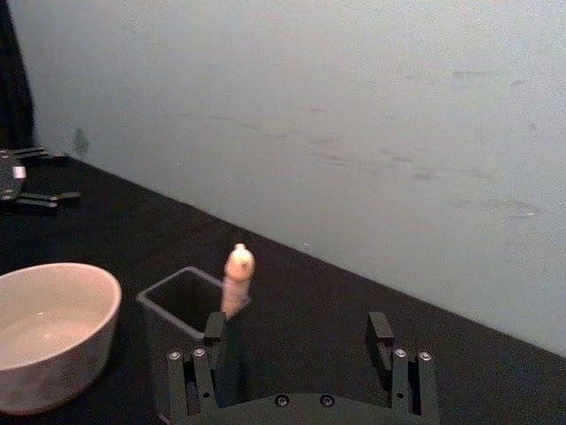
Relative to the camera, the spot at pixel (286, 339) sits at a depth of 38.9 centimetres.
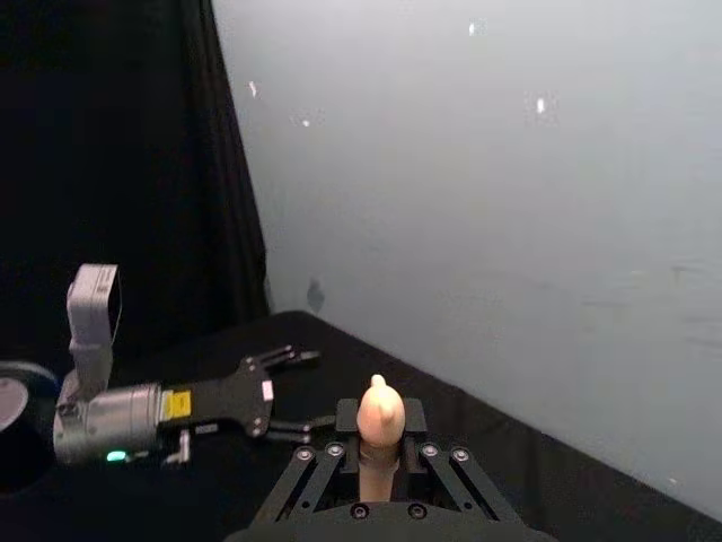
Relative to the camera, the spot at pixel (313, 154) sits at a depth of 74.9 centimetres.
